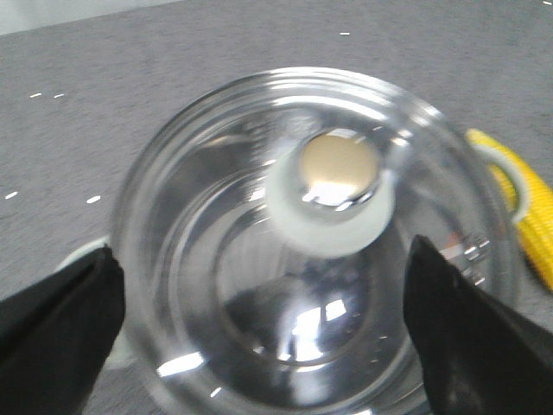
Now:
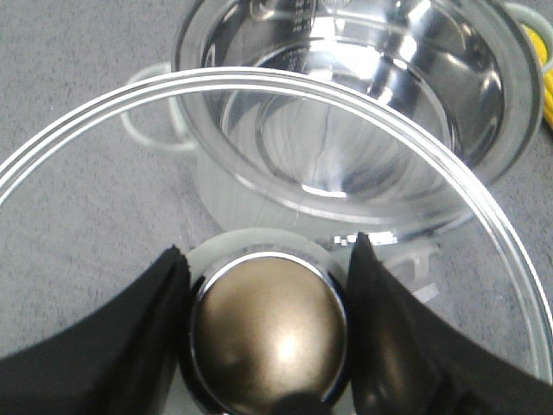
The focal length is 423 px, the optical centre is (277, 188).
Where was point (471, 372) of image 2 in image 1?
on the gripper
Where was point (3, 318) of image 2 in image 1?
out of view
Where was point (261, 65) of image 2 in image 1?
[217, 199]
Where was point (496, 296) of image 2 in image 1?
out of view
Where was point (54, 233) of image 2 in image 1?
out of view
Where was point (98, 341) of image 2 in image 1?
on the gripper
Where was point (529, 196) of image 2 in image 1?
hidden
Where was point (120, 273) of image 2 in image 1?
out of view
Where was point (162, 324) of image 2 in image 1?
on the gripper
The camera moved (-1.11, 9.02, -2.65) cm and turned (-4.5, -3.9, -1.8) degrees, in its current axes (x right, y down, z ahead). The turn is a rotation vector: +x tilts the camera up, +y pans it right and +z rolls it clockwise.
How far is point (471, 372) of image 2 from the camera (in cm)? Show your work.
Same point in image 1: it moves with the camera, so can't triangulate
Depth by eye ≈ 6.9 cm
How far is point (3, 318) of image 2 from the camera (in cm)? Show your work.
Same point in image 1: out of view, so can't triangulate
Depth by eye ≈ 32.8 cm
